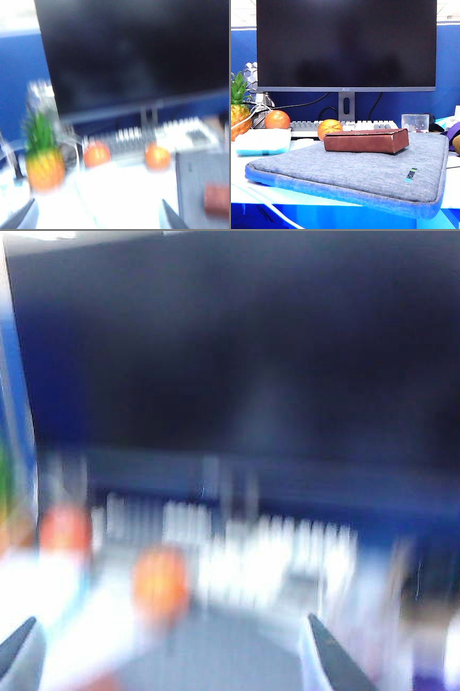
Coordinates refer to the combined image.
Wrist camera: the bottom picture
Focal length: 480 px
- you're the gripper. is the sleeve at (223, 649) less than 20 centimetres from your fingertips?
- no
